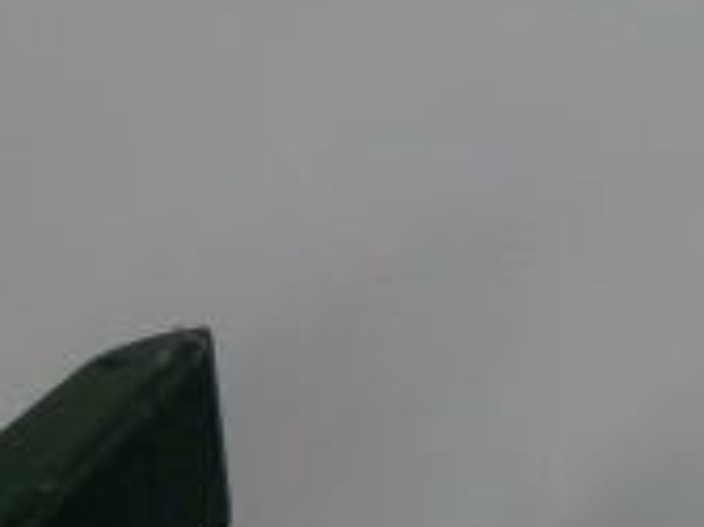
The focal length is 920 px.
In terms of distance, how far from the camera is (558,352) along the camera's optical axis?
178 millimetres

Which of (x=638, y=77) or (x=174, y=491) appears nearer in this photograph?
(x=174, y=491)

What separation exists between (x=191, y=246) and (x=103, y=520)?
14.0 centimetres

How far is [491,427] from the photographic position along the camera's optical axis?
6.68 inches

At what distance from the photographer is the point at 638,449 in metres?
0.161

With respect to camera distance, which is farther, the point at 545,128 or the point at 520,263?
the point at 545,128

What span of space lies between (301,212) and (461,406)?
65 millimetres

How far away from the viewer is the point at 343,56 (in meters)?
0.252

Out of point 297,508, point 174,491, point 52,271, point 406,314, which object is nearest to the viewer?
point 174,491

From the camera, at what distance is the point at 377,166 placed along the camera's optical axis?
222mm

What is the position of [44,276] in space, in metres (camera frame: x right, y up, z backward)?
(-0.065, -0.003, -0.215)

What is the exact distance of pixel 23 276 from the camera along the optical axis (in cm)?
21.6

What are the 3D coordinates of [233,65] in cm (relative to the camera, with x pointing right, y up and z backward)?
(-3.0, 5.2, -25.6)

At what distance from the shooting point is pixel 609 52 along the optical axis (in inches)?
9.34

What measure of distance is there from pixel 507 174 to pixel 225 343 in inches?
2.94

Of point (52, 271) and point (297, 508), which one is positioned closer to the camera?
point (297, 508)

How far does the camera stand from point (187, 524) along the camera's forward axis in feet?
0.298

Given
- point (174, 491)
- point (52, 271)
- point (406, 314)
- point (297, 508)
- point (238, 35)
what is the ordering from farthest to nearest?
point (238, 35) → point (52, 271) → point (406, 314) → point (297, 508) → point (174, 491)

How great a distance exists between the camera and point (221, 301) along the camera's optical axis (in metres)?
0.202

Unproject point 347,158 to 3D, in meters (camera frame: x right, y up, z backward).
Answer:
(0.000, 0.025, -0.225)

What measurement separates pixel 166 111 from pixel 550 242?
0.108 m

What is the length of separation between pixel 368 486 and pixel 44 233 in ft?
0.338

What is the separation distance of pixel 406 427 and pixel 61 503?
10.8 centimetres
